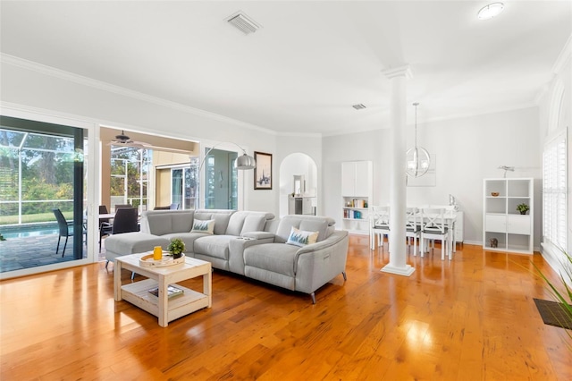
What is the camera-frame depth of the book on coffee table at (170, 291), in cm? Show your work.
Edges: (152, 295), (183, 289)
Physical size parallel to the image plane ≈ 31.9 cm
Size in pixels = sqrt((183 - 152)^2 + (295 - 289)^2) = 32 px
Focal length ≈ 280 px
Depth = focal length * physical size / size in pixels = 280 * 31.9 / 32 = 279.1 cm
